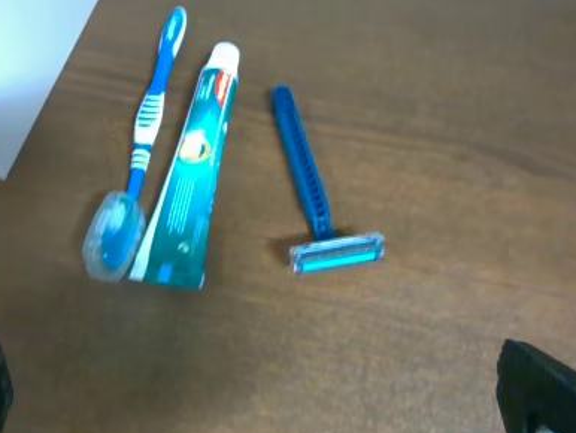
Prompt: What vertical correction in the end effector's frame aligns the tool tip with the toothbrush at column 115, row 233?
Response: Down 0.034 m

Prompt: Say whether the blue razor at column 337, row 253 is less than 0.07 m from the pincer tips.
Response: No

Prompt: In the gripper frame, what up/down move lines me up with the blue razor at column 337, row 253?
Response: Down 0.045 m

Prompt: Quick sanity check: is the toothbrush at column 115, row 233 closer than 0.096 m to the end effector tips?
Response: No

